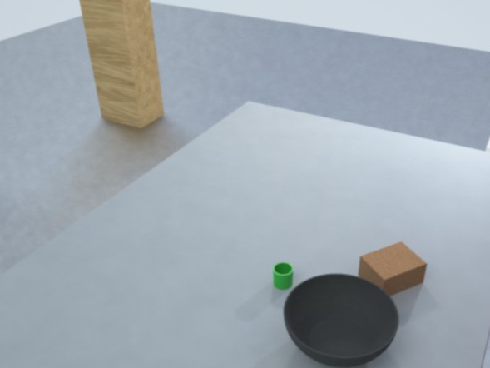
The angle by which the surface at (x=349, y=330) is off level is 0 deg.
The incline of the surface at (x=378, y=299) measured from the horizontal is 70 deg.
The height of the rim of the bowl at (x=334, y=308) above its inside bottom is 58 millimeters.
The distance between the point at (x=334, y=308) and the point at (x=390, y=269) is 118 millimeters.
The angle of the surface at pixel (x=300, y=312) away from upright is 38 deg.
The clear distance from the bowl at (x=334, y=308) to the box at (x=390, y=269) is 40 millimeters.
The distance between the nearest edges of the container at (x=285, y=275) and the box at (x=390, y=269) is 116 millimeters.
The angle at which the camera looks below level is 32 deg.
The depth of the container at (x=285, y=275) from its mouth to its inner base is 27 millimeters.
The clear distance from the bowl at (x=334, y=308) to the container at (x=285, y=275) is 59 millimeters.
